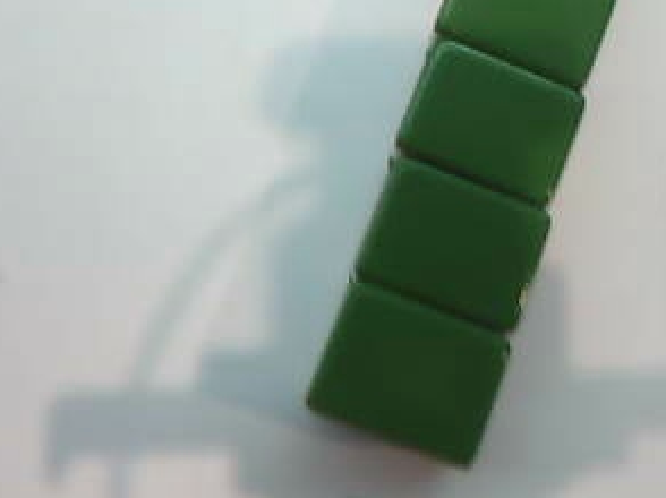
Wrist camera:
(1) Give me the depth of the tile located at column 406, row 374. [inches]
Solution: 9.9 in
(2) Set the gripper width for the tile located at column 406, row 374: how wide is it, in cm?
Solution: 4.3 cm
